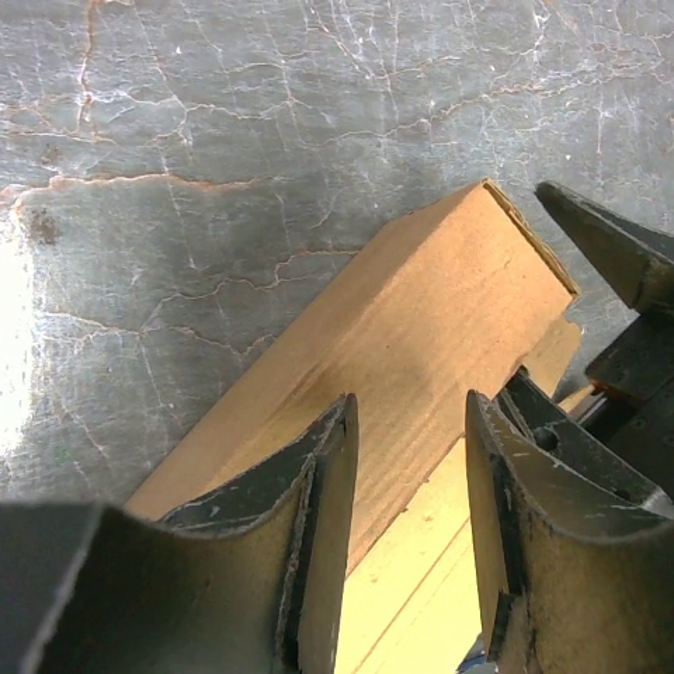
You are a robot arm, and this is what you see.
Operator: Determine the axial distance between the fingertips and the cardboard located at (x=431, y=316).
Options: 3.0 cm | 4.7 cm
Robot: 3.0 cm
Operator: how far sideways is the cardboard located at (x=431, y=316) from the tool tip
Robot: right 0.7 cm
